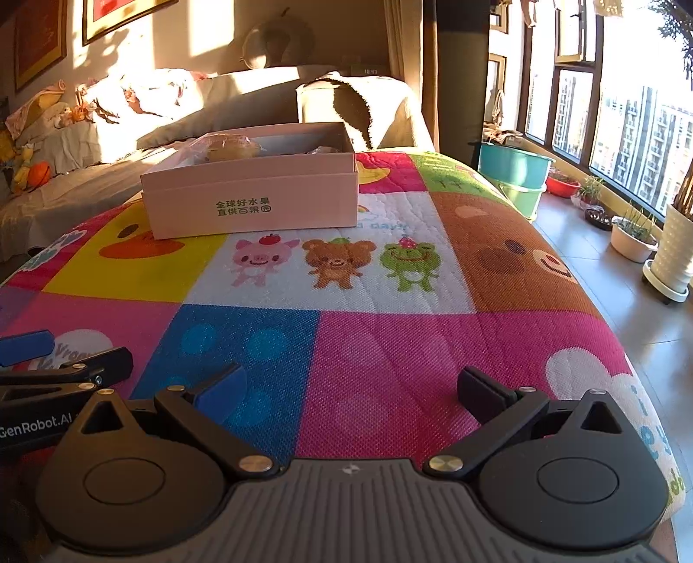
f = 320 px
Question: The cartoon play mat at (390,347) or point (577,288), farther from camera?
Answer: point (577,288)

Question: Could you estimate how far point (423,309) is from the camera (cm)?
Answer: around 19.4 centimeters

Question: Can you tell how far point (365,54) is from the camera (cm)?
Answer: around 110.3 centimeters

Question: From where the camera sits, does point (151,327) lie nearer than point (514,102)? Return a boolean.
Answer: true

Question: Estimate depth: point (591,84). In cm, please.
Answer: around 171.9 centimeters

